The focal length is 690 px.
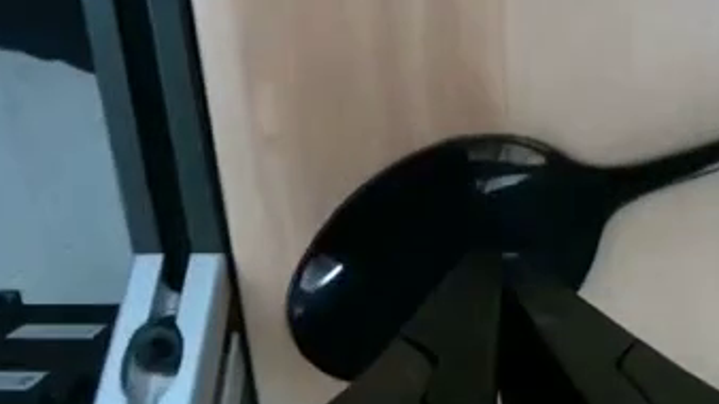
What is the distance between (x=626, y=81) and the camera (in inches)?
4.24

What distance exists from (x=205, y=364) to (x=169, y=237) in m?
0.03

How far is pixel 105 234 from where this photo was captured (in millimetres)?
965

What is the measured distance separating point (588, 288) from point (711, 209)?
0.03 m

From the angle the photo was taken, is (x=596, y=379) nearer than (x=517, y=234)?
Yes

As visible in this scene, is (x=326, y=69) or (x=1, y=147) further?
(x=1, y=147)

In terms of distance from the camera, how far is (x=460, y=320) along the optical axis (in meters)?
0.08

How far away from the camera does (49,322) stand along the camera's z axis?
1.111ft

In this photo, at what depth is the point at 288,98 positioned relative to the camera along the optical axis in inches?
4.84

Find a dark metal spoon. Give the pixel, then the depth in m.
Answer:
[394,245], 0.125 m

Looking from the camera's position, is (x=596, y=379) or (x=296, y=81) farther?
(x=296, y=81)

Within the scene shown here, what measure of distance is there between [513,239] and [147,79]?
0.07 m

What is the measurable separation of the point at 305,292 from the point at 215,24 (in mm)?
51

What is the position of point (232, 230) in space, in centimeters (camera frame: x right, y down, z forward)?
(-2.3, 0.5, 13.4)

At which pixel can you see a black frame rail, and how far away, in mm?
(147, 96), 130 mm

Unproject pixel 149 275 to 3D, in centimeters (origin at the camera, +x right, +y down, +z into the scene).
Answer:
(-4.0, 1.4, 13.8)

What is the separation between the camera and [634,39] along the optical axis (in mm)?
105

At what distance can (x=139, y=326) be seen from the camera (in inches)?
5.27

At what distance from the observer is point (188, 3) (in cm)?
12.2
